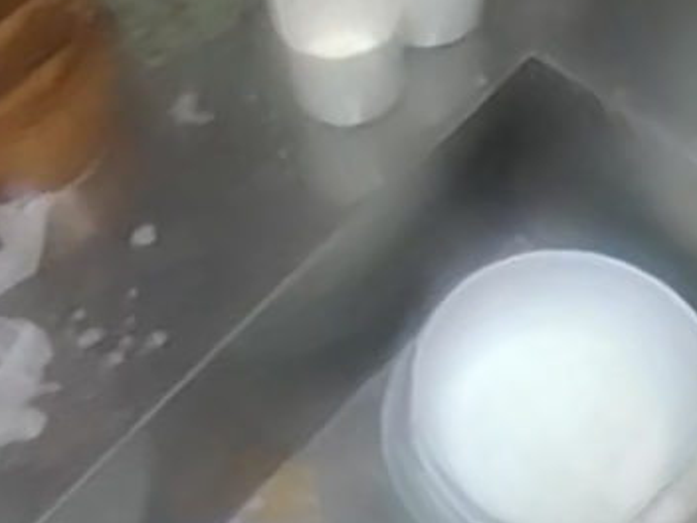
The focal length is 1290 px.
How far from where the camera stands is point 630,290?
787 millimetres

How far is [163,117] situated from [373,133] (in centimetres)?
12.9

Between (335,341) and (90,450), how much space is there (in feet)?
0.77

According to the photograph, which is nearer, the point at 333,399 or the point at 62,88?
the point at 62,88

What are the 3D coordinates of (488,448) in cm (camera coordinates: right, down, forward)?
(9.1, 12.2, 83.0)

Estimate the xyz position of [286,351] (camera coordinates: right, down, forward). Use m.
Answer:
(-0.039, 0.057, 0.821)

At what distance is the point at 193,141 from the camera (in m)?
0.76

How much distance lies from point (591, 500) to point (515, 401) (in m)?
0.08

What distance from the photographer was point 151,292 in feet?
2.30

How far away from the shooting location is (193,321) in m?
0.69

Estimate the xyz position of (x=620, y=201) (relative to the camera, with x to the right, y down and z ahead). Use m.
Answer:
(0.174, -0.039, 0.822)

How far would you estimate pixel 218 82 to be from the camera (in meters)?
0.79

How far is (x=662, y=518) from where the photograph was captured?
56.8 cm

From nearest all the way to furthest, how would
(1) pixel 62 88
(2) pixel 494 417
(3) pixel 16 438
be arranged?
(3) pixel 16 438 → (1) pixel 62 88 → (2) pixel 494 417

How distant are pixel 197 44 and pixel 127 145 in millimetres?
83

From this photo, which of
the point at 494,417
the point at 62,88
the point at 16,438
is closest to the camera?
the point at 16,438

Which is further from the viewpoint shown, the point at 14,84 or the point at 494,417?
the point at 494,417

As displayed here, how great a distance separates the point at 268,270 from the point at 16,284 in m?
0.14

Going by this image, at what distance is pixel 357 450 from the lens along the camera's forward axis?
33.20 inches

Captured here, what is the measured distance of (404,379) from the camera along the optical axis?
32.50 inches

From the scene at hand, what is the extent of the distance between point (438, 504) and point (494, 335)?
0.399 ft

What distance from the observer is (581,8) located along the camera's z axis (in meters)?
0.78

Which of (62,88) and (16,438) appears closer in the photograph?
(16,438)
